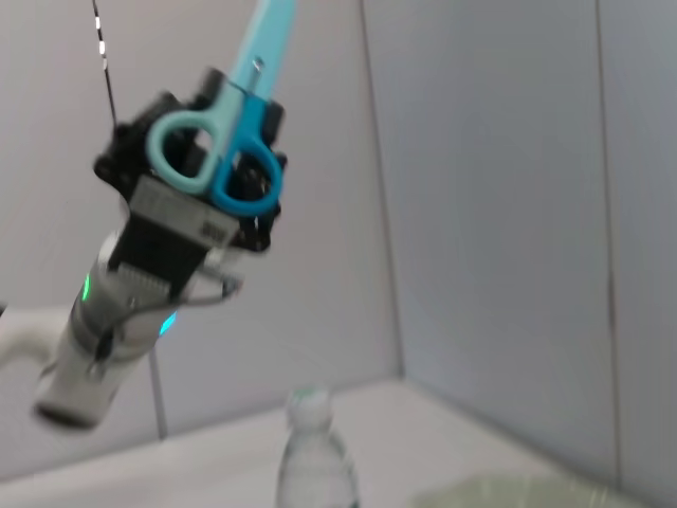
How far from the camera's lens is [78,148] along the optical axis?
0.79 metres

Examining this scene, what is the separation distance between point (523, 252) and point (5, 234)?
0.59m

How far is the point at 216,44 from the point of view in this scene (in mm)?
917

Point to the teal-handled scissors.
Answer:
(220, 167)

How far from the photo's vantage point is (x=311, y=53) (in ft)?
2.98

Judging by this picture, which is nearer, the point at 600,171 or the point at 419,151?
the point at 600,171

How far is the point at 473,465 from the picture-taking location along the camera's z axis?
2.435 ft

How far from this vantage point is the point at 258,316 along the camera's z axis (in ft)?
2.96

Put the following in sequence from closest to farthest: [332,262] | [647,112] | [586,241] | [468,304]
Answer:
[647,112] < [586,241] < [468,304] < [332,262]

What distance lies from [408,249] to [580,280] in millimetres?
307

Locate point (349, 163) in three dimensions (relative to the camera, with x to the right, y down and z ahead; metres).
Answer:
(0.006, -0.134, 0.935)

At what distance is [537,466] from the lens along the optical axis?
71.0 centimetres

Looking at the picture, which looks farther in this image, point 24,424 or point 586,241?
point 24,424

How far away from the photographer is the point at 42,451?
31.65 inches

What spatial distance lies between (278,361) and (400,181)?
1.016ft

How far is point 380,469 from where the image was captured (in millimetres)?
752

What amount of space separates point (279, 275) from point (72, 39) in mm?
395

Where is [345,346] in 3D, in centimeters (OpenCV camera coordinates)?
(0.0, 13.7, 95.8)
